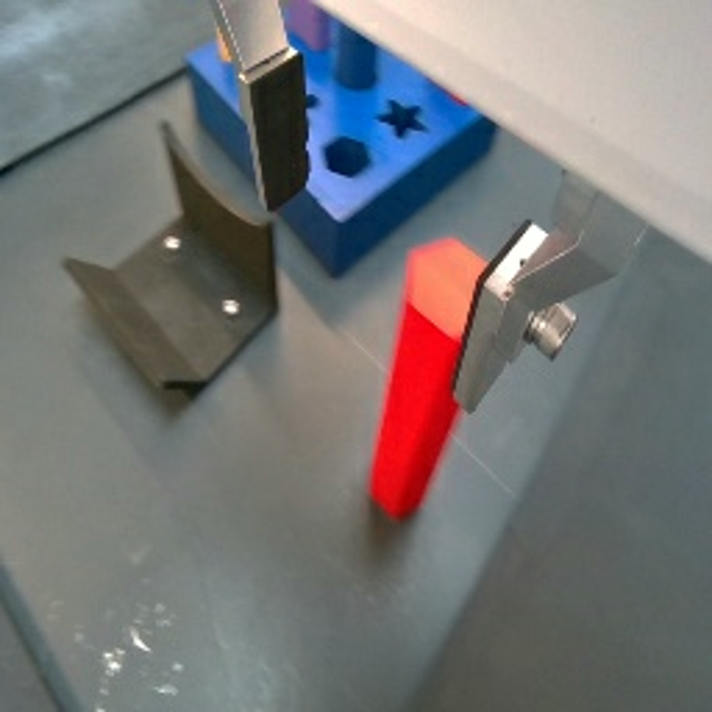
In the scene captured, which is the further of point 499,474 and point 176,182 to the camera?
point 176,182

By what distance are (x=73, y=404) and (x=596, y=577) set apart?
0.340m

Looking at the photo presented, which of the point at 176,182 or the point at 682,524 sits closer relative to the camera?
the point at 682,524

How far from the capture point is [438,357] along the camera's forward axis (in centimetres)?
17.5

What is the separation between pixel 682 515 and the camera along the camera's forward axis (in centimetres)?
21.8

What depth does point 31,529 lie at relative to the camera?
268mm

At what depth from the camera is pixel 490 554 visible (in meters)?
0.280

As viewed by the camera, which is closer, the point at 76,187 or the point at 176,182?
the point at 176,182

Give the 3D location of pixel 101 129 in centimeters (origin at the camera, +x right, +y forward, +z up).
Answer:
(-25.3, 44.1, 17.4)

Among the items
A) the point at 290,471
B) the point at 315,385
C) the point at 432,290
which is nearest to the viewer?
the point at 432,290

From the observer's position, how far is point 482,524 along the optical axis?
288mm

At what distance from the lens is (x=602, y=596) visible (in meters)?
0.214

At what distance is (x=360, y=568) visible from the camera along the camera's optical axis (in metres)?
0.271

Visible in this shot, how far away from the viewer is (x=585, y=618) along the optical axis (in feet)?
0.693

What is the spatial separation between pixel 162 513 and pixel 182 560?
0.092 ft

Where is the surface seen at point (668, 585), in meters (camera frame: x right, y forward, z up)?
(0.149, 0.200, -0.080)

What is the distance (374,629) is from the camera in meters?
0.256

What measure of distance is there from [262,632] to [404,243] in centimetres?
26.6

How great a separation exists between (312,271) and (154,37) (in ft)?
0.955

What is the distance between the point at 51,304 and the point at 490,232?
0.382 metres

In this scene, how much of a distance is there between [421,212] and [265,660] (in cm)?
31.2

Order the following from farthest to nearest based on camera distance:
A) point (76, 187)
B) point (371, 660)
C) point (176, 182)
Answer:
point (76, 187)
point (176, 182)
point (371, 660)

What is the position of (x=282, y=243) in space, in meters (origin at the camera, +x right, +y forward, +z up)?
(-0.059, 0.387, 0.075)
